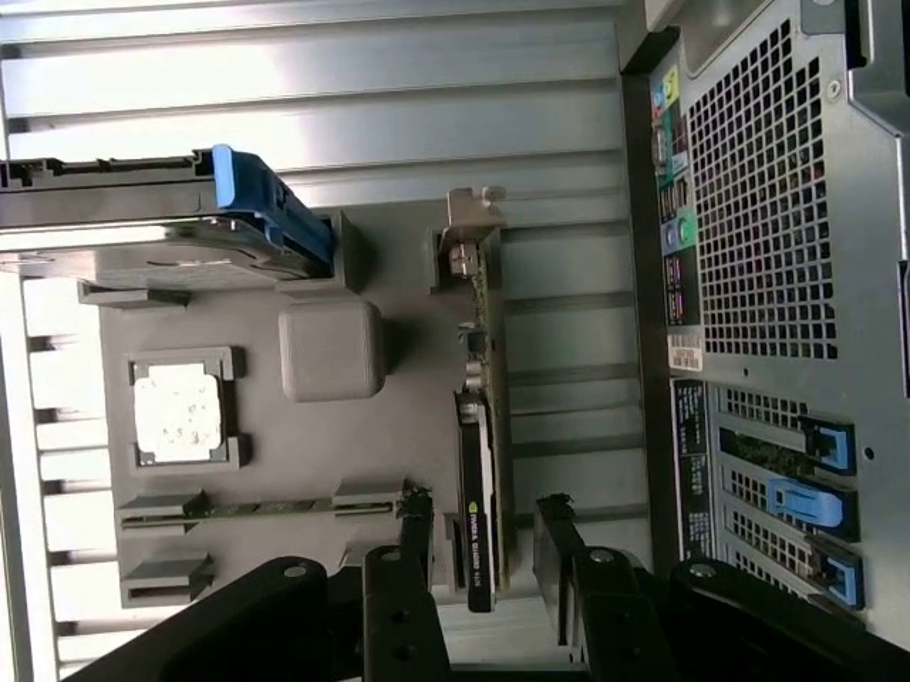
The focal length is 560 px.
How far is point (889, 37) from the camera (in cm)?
15.6
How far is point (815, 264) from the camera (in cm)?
17.5
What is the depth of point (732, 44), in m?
0.212
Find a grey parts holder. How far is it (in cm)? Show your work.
Location: (209, 398)
Endpoints: (183, 350), (190, 473)
Size in pixels = sqrt((190 - 183)^2 + (473 - 350)^2) = 123 px
True size: about 6.4 cm
Distance = focal length * true size / size in pixels = 560 * 6.4 / 123 = 29.1 cm
